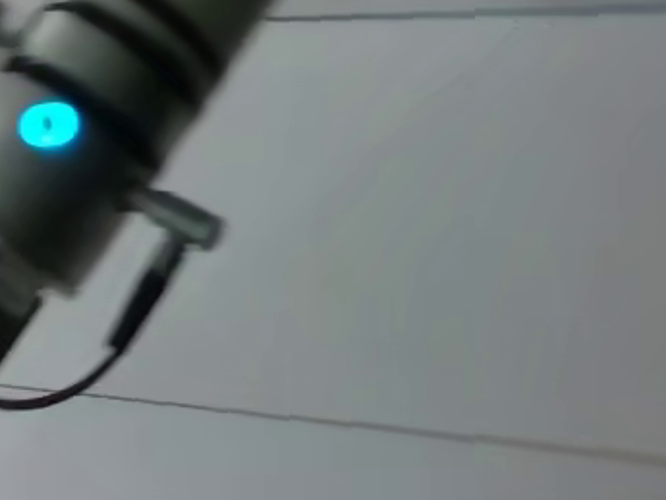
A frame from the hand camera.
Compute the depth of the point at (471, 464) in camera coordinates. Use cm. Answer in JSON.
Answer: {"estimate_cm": 60.4}
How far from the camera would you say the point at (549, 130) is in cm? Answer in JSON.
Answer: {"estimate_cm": 76.3}
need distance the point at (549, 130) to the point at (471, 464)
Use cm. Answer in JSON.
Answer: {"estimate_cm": 25.2}
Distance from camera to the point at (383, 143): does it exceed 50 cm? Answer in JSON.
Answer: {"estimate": true}
